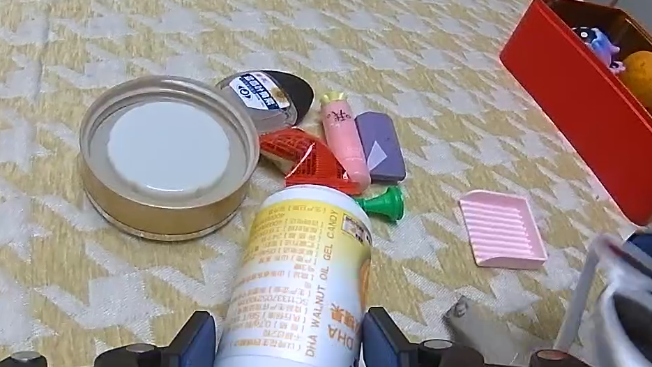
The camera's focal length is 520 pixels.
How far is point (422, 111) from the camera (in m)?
0.313
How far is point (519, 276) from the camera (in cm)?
25.0
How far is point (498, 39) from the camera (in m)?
0.412
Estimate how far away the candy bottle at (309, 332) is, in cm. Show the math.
Actual size ~ 3.8 cm
Endpoints: (226, 321), (359, 340)
Size in the image = sqrt((359 - 226)**2 + (340 - 321)**2) = 134 px
Depth = focal length * actual size / size in the image = 520 * 3.8 / 134 = 14.7 cm
